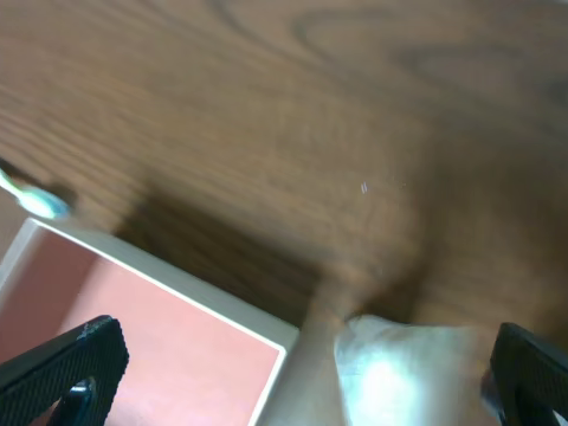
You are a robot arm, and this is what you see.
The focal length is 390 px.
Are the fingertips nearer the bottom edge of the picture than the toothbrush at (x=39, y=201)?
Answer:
yes
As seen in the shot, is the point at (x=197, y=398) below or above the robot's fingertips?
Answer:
below
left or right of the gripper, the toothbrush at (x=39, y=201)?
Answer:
left
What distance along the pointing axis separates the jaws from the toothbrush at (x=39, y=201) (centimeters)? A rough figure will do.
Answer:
23 centimeters
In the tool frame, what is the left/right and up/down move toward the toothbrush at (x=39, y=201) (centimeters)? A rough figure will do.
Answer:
left 23 centimeters, down 6 centimeters
